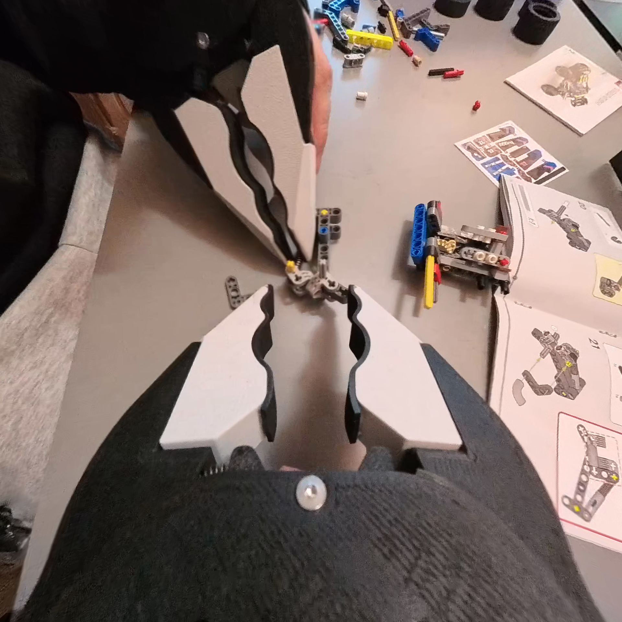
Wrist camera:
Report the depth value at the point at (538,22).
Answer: It's 317mm away.
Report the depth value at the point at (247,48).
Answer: It's 123mm away.
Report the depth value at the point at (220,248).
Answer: It's 186mm away.
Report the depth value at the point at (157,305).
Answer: It's 167mm away.
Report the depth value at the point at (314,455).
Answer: It's 146mm away.
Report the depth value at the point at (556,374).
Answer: It's 172mm away.
